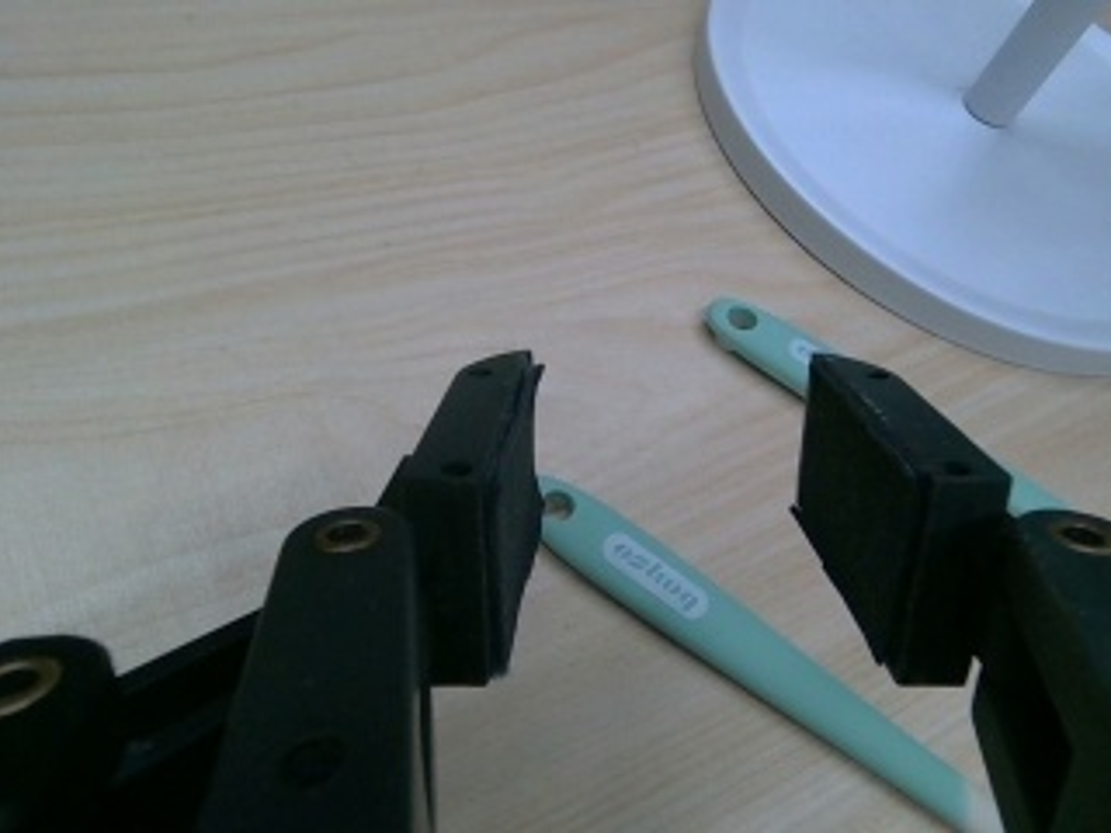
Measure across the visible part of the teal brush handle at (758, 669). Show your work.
True size ≈ 1.1 cm
Opposite edges: (747, 686), (780, 641)
Size in pixels = √((780 - 747)² + (686 - 641)²) = 56 px
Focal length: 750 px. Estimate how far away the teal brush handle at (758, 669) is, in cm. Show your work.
Distance = focal length · true size / size in pixels = 750 · 1.1 / 56 = 14.7 cm
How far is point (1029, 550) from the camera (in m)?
0.07
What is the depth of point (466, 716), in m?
0.14
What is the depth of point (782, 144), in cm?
22.6
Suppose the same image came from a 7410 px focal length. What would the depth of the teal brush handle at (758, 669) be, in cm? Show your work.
Distance = focal length · true size / size in pixels = 7410 · 1.1 / 56 = 145.6 cm
